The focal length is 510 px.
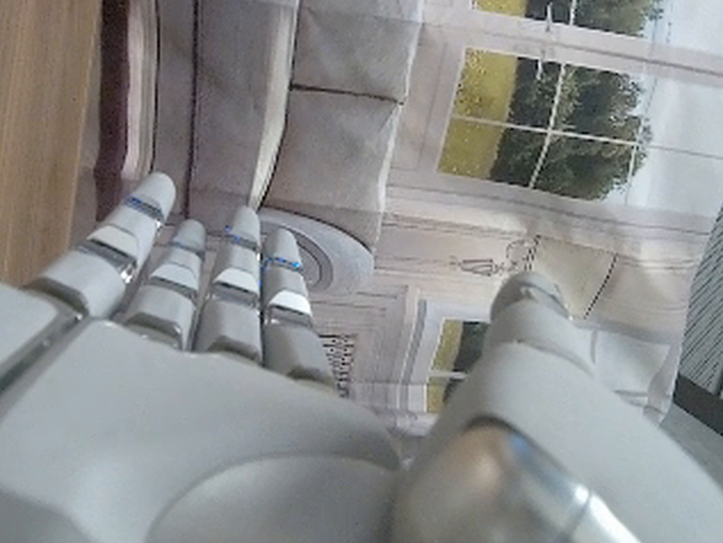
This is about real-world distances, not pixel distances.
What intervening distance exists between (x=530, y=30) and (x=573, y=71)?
75 mm

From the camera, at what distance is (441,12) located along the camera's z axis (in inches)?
24.04

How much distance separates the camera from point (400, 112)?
0.66 metres

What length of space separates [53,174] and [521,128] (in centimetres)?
56.7

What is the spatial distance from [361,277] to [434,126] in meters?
0.21

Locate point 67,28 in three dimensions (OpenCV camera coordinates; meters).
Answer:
(-0.311, -0.237, 0.498)

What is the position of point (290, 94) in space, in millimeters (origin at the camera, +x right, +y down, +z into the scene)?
(-94, -213, 639)

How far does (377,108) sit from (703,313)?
1336 millimetres

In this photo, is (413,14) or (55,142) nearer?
(55,142)

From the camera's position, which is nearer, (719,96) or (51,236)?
(51,236)

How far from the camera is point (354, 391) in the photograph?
2.439 ft

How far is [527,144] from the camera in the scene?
2.206 feet

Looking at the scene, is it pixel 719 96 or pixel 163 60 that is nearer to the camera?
pixel 163 60

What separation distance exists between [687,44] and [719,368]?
1133 millimetres

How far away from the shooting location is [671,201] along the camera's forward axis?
29.20 inches

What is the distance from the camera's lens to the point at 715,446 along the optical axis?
142.5cm

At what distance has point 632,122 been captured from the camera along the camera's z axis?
0.69 metres

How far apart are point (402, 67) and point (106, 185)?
1.337 ft

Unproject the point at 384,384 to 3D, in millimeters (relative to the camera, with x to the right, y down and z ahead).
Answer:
(29, 150, 753)

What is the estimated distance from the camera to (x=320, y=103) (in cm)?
64.8

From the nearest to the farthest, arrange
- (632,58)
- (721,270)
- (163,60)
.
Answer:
(163,60)
(632,58)
(721,270)

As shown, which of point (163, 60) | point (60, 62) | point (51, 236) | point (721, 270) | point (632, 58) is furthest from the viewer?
point (721, 270)

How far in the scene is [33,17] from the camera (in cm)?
42.4
